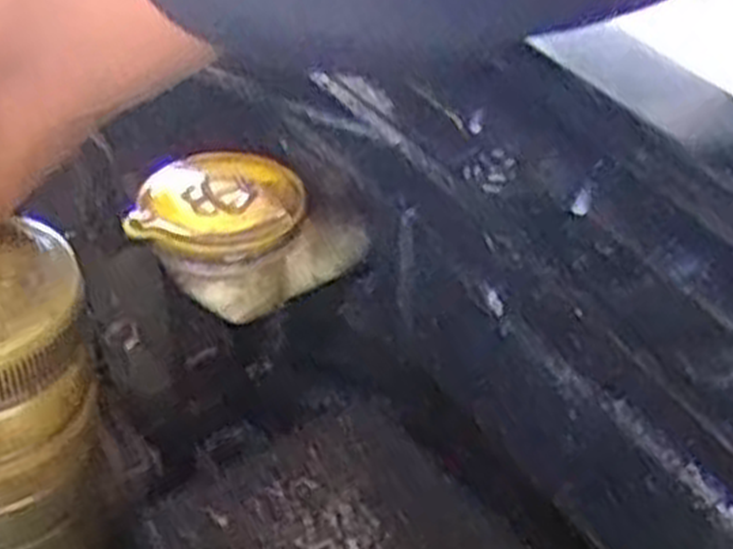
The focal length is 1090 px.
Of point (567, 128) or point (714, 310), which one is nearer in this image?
point (714, 310)

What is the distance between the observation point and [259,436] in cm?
38.1

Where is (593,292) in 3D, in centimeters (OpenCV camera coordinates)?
(7.0, 0.6, 35.1)

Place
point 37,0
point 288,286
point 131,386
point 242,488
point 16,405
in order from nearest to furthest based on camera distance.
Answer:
point 37,0, point 16,405, point 242,488, point 288,286, point 131,386

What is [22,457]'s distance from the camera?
1.114ft

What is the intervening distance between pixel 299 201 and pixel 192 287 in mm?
49

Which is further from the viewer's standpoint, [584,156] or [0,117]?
[584,156]

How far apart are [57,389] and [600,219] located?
0.178 m

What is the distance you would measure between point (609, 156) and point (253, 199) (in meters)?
0.122

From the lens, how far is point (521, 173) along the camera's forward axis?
1.188 ft

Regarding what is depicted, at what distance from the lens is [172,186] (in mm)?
392

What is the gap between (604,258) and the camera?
0.348 meters

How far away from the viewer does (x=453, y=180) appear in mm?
376

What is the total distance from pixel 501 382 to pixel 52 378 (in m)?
0.144

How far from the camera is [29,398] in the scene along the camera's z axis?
0.329 meters

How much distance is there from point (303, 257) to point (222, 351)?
85 mm

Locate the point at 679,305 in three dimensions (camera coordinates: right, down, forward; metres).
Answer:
(0.089, 0.009, 0.325)

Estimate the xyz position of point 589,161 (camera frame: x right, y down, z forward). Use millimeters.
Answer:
(70, -36, 354)

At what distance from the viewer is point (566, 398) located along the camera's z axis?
35.4 cm

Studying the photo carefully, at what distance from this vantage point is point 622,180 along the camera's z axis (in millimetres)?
352

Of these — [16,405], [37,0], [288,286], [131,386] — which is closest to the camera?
[37,0]

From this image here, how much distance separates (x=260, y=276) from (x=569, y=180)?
0.112 metres
